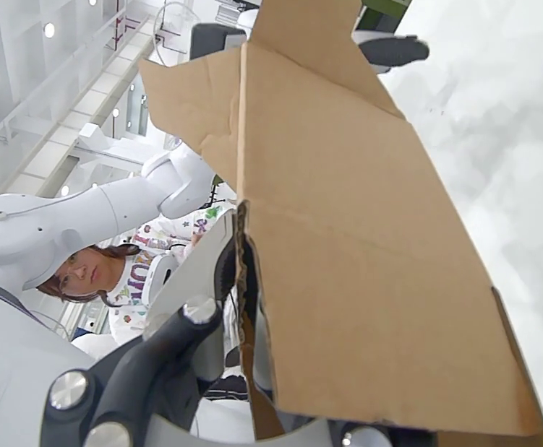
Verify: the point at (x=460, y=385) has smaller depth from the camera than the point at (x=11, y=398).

yes

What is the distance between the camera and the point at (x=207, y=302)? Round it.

9 cm

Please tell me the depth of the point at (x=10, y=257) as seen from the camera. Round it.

44 cm

